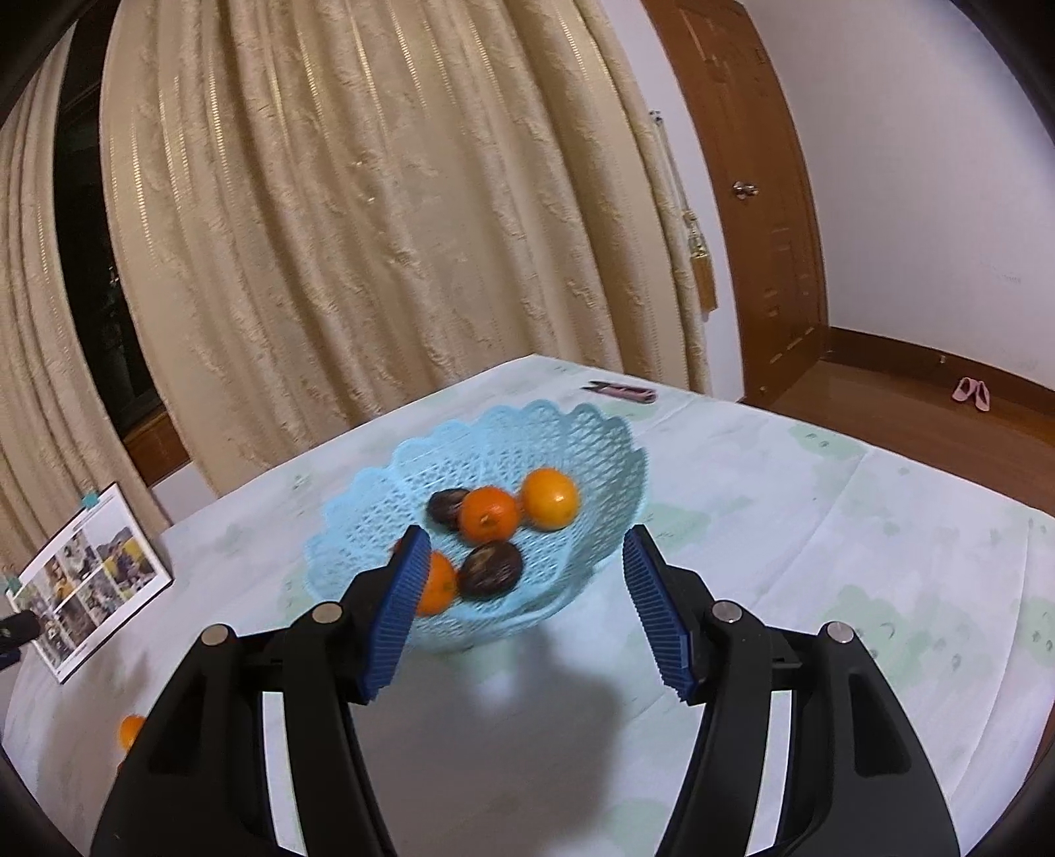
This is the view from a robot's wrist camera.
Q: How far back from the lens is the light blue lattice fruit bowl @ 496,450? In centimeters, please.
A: 33 cm
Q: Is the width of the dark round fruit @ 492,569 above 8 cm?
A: nope
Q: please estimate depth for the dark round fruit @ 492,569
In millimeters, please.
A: 211 mm
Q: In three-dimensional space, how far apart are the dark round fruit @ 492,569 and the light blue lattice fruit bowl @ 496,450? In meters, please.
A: 0.13 m
